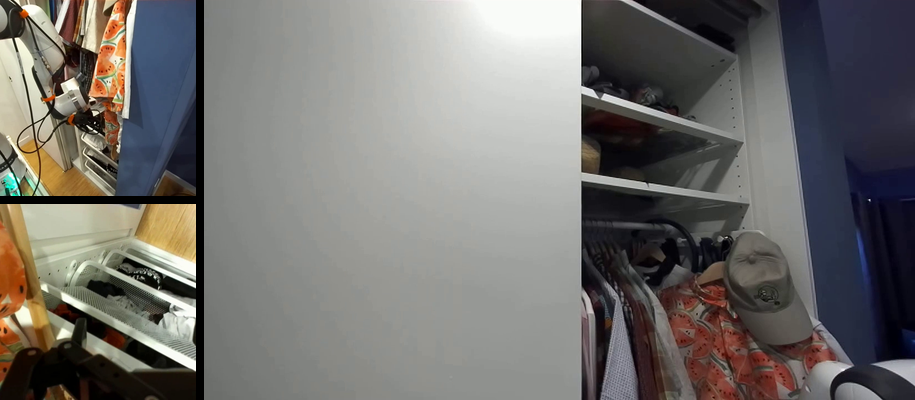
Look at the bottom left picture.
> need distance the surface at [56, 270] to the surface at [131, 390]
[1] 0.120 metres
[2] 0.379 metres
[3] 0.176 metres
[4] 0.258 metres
[2] 0.379 metres
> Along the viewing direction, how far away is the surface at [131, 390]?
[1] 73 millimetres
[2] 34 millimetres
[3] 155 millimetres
[1] 73 millimetres
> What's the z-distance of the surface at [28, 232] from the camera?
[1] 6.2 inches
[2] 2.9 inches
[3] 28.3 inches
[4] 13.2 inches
[4] 13.2 inches
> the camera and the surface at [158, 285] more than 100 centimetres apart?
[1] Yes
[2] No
[2] No
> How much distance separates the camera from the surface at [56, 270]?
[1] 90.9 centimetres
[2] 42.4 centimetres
[2] 42.4 centimetres
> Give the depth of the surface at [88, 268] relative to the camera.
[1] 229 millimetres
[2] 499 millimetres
[2] 499 millimetres
